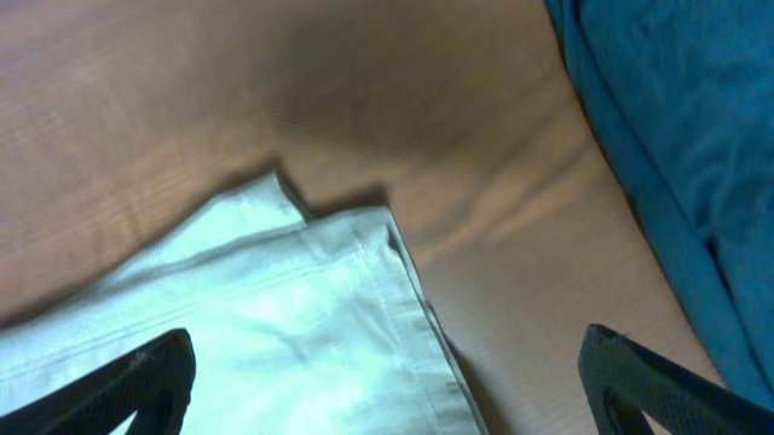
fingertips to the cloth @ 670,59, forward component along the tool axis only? around 14.7 centimetres
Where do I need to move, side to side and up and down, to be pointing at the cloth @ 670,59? 14.8 centimetres to the right and 6.1 centimetres up
